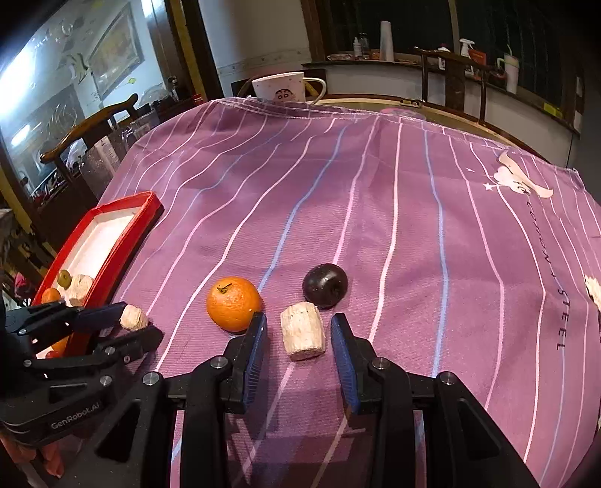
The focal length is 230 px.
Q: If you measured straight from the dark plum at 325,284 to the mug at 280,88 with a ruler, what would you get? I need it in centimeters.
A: Roughly 37.7 centimeters.
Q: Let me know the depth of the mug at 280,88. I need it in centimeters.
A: Roughly 32.7 centimeters.
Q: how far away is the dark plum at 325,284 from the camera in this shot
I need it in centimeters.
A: Roughly 13.1 centimeters.
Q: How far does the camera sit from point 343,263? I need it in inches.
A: Roughly 6.2 inches.
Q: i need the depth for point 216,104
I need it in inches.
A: Roughly 13.9 inches.
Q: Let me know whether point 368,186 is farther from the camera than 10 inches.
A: No.
